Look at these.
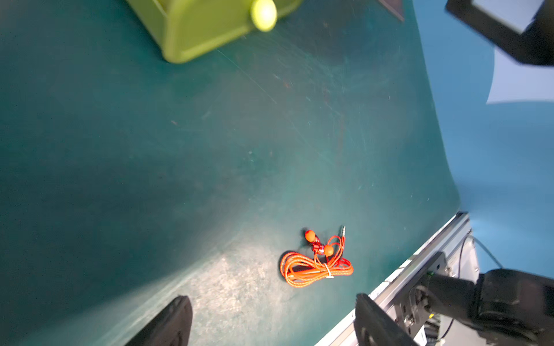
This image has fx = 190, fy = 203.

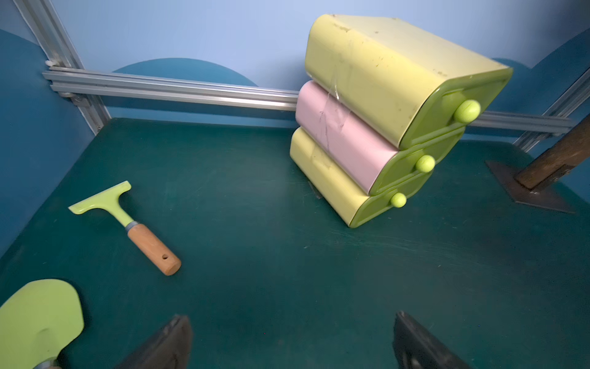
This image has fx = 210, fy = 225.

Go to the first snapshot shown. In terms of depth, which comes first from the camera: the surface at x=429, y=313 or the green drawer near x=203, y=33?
Going with the green drawer near x=203, y=33.
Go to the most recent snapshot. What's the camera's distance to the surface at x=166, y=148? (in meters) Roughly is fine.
It's 0.40 m away.
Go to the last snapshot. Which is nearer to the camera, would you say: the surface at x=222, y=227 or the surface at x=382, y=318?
Looks like the surface at x=382, y=318.
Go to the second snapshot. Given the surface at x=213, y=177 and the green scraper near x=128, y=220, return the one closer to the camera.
It's the green scraper near x=128, y=220.
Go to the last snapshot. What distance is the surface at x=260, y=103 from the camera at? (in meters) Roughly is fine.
Maybe 0.44 m.
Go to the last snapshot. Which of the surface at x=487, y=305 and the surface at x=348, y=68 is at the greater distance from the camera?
The surface at x=487, y=305 is the more distant one.
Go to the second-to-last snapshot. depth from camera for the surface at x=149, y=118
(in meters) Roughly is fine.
The camera is 0.15 m from the surface at x=149, y=118.
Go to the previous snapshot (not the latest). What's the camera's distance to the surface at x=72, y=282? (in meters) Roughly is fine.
Somewhere near 0.12 m.
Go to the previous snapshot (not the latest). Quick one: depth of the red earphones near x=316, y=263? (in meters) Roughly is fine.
I'd say 0.22 m.
